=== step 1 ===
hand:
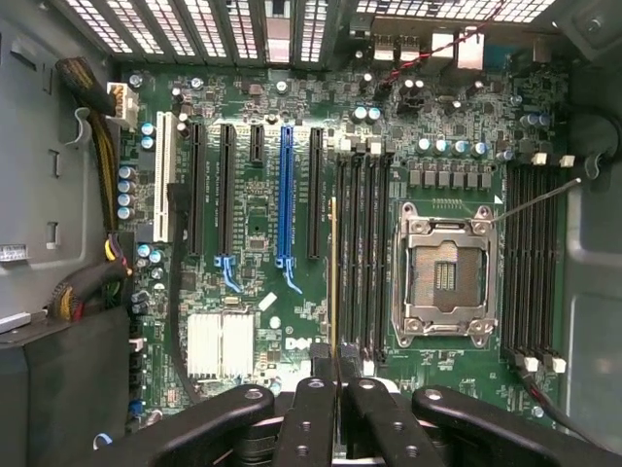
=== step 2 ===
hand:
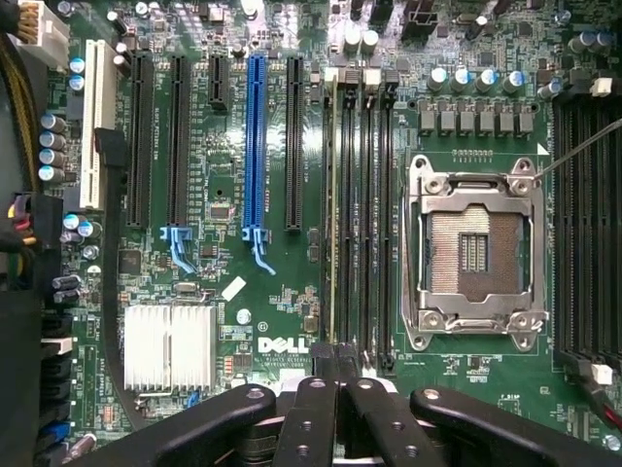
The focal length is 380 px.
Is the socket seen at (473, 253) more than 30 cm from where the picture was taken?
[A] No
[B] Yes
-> A
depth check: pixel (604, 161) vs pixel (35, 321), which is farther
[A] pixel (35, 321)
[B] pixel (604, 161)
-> B
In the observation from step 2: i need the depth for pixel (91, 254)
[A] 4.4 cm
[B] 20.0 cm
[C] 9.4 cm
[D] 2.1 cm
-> B
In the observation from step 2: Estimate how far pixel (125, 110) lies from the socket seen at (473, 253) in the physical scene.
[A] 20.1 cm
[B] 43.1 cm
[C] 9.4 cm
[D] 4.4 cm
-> A
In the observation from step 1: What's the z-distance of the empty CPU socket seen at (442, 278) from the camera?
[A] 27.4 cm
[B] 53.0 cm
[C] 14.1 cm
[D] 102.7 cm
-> A
